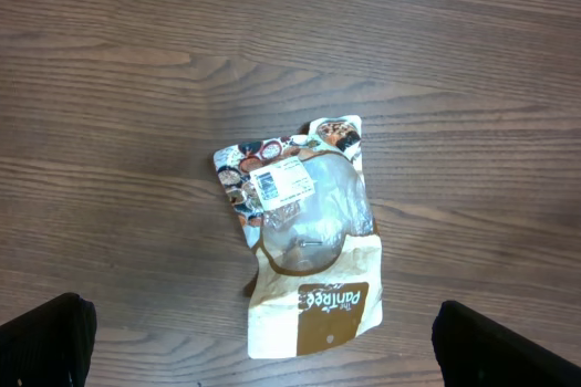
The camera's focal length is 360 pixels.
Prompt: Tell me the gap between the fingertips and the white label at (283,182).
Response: 23 centimetres

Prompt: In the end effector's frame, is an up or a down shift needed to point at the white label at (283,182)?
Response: down

